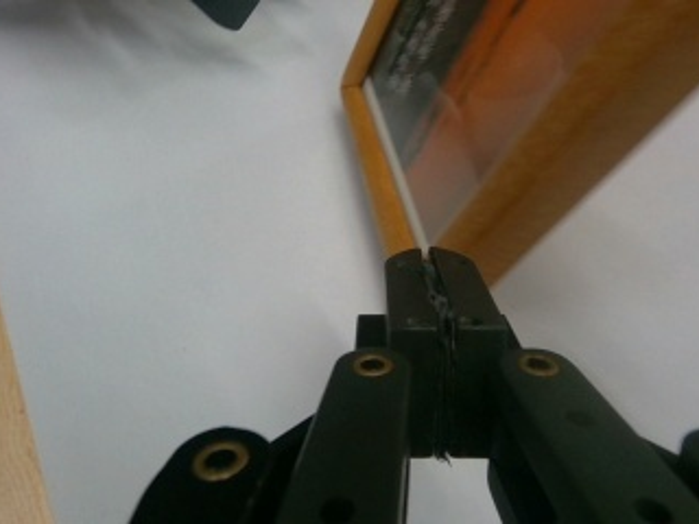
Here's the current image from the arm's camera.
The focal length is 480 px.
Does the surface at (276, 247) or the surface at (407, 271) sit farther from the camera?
The surface at (276, 247)
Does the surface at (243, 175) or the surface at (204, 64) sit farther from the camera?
The surface at (204, 64)
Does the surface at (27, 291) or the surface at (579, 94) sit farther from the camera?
The surface at (27, 291)
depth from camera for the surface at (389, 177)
~16.9 centimetres
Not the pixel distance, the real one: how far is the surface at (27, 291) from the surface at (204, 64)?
~13.8 centimetres
